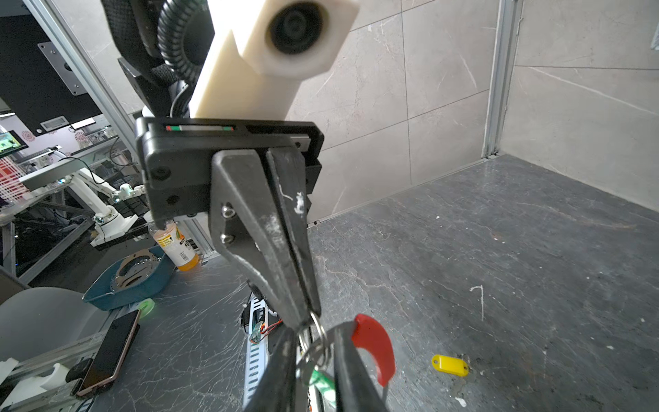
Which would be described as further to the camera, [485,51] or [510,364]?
[485,51]

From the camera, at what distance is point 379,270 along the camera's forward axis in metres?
0.528

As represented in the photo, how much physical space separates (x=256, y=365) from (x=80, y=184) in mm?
1102

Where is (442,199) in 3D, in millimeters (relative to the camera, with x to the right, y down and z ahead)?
(361, -17, 654)

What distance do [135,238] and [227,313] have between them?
837 mm

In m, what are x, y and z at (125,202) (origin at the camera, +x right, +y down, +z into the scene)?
(-0.959, -0.017, 1.171)

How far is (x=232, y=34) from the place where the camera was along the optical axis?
0.082 metres

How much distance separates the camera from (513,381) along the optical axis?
321 millimetres

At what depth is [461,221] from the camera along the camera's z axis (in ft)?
1.873

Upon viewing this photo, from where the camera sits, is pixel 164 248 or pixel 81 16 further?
pixel 164 248

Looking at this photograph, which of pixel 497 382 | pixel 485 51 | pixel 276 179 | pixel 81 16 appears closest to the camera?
pixel 276 179

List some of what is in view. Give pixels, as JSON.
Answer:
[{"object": "small silver ring", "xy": [321, 330]}]

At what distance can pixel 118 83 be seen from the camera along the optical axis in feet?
1.817

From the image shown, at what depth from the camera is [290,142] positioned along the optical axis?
12.4 cm

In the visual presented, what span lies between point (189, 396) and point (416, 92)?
2.876 ft

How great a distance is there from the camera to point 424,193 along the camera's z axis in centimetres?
69.5

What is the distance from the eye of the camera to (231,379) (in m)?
0.432

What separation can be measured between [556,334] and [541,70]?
612mm
